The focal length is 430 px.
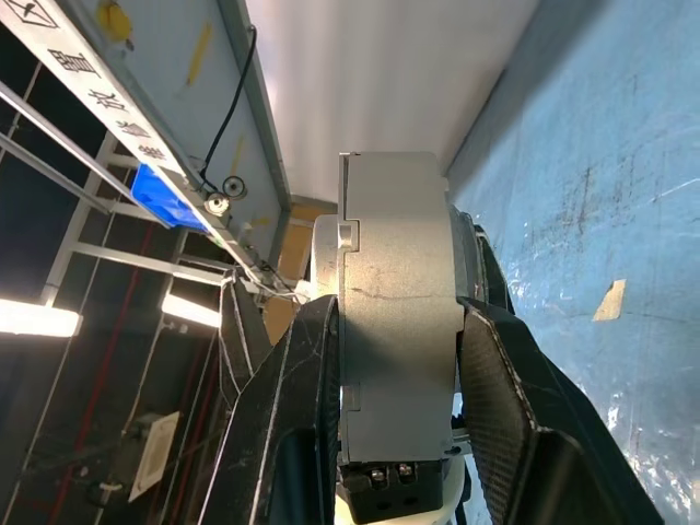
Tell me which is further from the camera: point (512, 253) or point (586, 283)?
point (512, 253)

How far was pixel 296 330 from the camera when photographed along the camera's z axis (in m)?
0.08

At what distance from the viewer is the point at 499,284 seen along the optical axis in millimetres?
109

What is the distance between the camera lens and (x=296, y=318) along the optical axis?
8.3cm

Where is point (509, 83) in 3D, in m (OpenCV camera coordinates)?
(0.249, -0.273, 0.652)

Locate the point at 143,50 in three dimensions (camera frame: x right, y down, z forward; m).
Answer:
(-0.164, -0.173, 0.348)

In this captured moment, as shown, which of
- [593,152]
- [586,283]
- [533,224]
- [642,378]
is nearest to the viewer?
[642,378]

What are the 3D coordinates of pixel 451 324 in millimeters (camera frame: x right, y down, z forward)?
(22, 13, 90)

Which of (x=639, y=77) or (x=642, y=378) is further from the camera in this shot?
(x=639, y=77)

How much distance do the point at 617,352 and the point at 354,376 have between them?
214 millimetres

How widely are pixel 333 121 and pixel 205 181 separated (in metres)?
0.46

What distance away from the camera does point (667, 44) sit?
0.27 metres

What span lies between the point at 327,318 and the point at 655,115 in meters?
0.29

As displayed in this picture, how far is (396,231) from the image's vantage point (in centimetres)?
9.4

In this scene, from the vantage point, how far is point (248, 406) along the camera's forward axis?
66mm

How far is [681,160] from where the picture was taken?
0.23m

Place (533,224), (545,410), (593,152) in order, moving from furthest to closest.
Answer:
(533,224) → (593,152) → (545,410)

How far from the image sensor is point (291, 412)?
6.3 centimetres

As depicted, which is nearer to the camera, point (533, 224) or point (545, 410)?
point (545, 410)

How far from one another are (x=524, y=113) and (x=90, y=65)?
0.48 m

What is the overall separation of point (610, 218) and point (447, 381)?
0.25 meters

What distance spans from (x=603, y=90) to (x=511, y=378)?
366 mm

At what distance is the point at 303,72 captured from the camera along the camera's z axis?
2.686 feet
